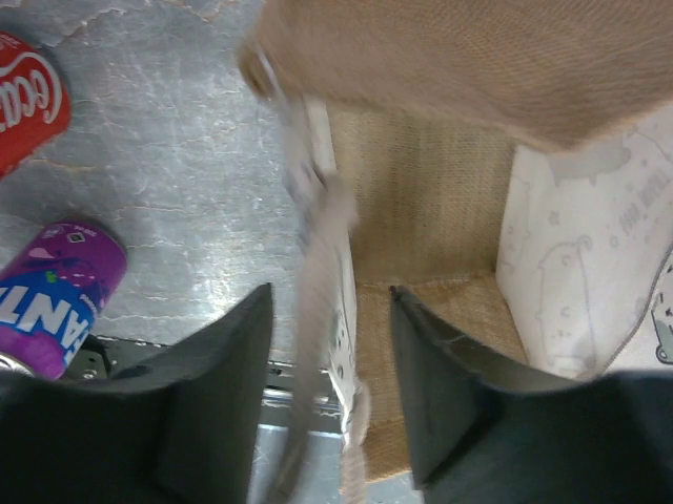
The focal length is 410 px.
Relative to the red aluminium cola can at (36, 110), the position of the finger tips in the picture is lower.
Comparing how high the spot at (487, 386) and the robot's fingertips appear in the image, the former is lower.
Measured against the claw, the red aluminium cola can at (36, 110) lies left.
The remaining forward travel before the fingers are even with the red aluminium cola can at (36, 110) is 11.0 centimeters.
